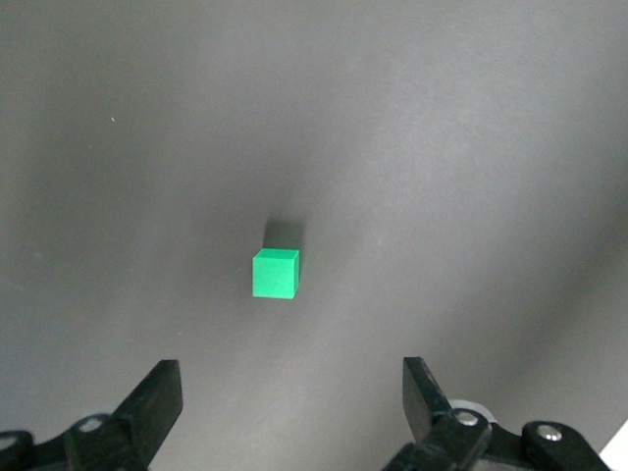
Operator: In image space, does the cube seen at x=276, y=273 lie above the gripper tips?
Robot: yes
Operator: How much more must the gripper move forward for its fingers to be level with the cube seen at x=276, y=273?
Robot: approx. 0.166m
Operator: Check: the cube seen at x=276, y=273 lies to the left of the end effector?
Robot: yes
